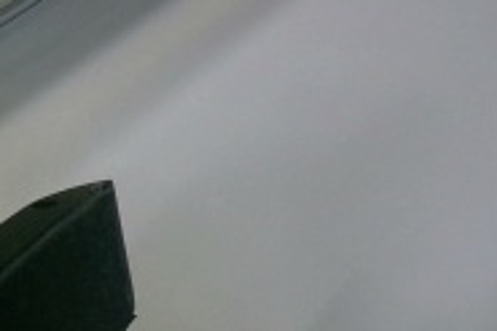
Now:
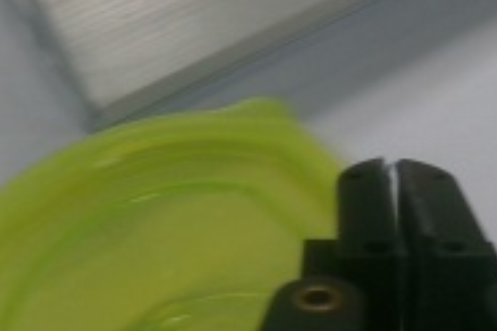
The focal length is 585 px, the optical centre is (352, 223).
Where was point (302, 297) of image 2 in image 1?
on the gripper
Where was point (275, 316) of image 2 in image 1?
on the gripper
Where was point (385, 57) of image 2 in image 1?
[136, 1]
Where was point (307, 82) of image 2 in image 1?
[43, 47]
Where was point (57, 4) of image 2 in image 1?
out of view
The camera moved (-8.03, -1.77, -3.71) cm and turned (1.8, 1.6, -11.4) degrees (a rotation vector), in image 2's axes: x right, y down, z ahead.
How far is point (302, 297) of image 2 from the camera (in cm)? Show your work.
Same point in image 1: it moves with the camera, so can't triangulate
Estimated depth ≈ 7.9 cm
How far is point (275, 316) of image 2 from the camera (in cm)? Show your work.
Same point in image 1: it moves with the camera, so can't triangulate
Estimated depth ≈ 7.4 cm
